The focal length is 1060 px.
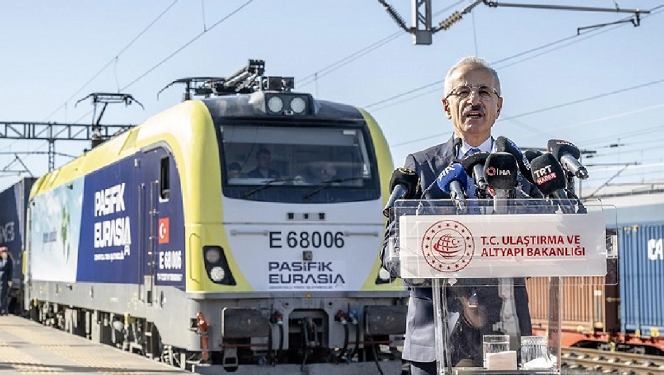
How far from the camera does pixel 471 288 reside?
2.87 meters

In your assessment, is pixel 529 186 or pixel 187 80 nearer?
pixel 529 186

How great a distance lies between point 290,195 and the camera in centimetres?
1075

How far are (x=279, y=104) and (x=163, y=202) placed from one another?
1.67 metres

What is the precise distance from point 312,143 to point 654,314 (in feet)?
33.6

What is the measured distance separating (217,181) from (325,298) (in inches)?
62.7

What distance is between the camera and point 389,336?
10.9 meters

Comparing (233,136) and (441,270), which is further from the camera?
(233,136)

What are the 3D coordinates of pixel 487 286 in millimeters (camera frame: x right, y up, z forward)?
(419, -268, 2872)

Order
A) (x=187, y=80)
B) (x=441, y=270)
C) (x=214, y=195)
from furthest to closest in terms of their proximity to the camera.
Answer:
(x=187, y=80), (x=214, y=195), (x=441, y=270)

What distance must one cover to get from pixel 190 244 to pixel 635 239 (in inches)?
451

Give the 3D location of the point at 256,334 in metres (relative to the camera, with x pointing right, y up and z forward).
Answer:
(-0.73, -1.42, 10.25)

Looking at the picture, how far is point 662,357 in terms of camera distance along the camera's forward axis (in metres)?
17.6

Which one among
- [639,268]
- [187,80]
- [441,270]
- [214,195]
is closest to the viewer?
[441,270]

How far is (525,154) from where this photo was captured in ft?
10.2

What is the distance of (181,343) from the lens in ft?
35.5

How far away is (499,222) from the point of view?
288cm

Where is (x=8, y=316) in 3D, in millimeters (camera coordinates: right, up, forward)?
(-7098, -2839, 23347)

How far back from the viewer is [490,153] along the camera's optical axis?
2858 millimetres

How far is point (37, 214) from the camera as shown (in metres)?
22.0

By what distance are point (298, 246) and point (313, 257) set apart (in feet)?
0.63

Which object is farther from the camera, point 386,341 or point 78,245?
point 78,245

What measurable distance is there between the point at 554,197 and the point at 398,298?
814 cm
